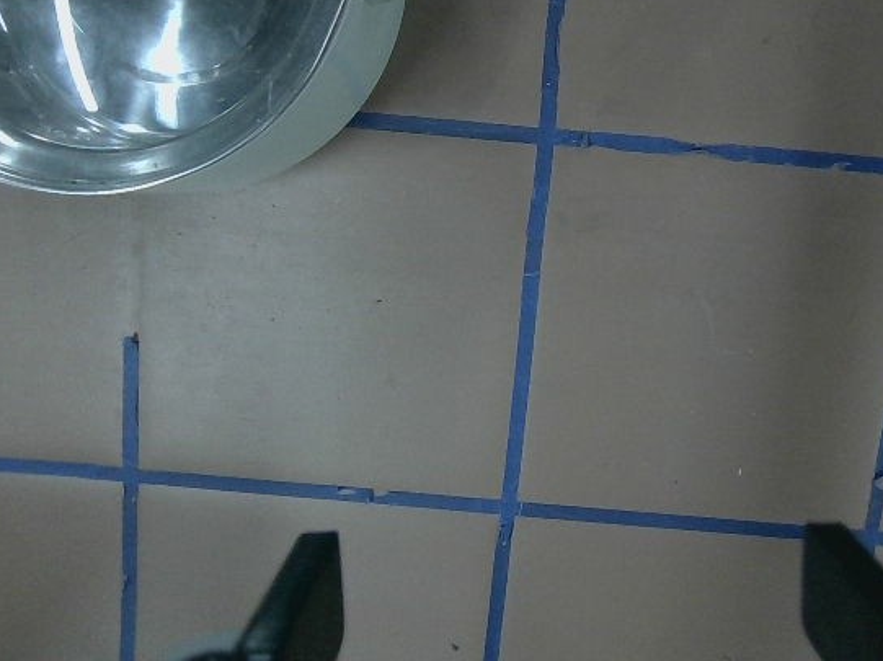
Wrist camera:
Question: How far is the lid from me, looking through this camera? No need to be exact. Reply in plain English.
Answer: Roughly 40cm.

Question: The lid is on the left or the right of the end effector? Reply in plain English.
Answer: It's left for the lid.

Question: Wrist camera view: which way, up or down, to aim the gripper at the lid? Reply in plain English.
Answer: That's a move up.

